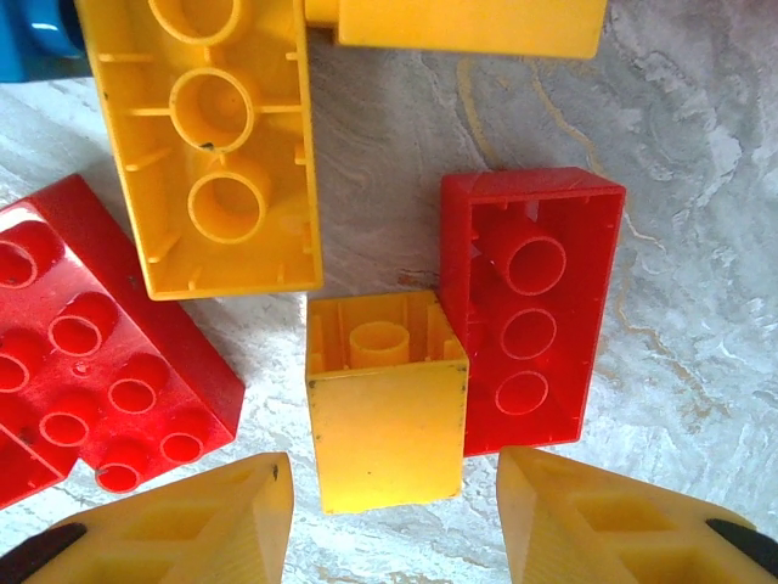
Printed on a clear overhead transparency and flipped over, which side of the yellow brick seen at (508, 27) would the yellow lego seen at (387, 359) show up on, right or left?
right
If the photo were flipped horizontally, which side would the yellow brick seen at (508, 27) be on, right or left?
left
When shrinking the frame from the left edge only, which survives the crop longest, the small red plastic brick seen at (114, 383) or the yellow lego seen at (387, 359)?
the yellow lego
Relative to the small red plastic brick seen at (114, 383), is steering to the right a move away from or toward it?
away from
